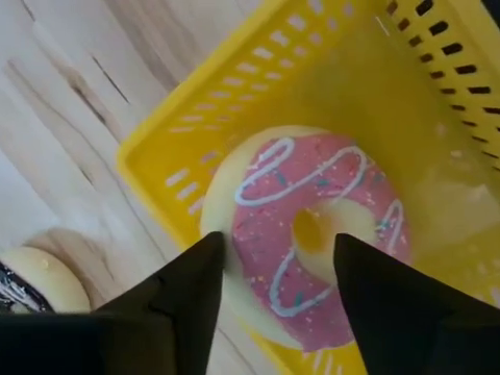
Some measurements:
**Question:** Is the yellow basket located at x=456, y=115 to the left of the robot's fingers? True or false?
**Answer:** False

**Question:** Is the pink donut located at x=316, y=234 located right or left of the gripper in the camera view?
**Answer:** right

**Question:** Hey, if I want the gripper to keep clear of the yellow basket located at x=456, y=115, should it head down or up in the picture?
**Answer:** down

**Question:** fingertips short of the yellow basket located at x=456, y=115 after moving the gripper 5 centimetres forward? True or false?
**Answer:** False

